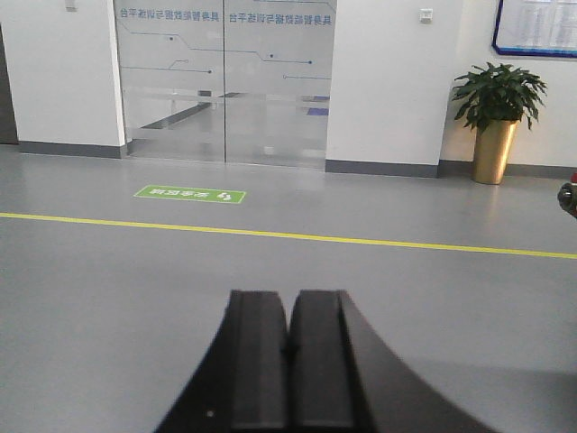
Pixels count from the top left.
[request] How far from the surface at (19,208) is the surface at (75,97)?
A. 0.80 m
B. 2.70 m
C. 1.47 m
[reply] C.
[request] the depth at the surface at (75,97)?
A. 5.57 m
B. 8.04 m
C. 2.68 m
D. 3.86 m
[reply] D.
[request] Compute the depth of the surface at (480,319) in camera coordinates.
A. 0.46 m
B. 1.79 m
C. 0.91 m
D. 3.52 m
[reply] B.
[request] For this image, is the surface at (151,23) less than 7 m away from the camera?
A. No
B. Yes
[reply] B.
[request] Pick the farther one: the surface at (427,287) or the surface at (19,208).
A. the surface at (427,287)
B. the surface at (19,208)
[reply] B.
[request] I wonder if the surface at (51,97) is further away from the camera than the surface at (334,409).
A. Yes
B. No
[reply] A.
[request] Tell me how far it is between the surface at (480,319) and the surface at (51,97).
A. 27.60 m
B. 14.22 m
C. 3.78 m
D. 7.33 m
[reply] C.
